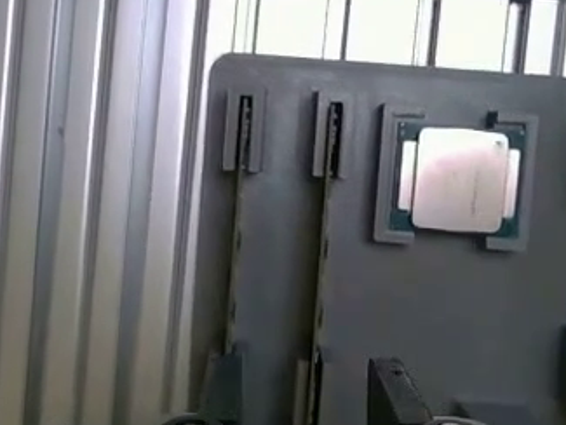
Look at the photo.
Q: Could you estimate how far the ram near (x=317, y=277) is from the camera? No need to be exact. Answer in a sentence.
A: It's about 294 mm away.
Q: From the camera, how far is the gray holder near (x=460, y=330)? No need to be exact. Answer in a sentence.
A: I'd estimate 303 mm.
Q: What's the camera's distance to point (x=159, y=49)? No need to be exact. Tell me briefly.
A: Around 295 mm.
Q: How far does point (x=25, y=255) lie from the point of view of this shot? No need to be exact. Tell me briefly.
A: Around 299 mm.
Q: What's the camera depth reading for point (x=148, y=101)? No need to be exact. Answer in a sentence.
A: Its depth is about 296 mm.
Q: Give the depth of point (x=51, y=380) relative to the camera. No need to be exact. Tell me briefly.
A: Roughly 303 mm.
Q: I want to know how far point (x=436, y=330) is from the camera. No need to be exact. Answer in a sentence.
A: Its depth is about 302 mm.
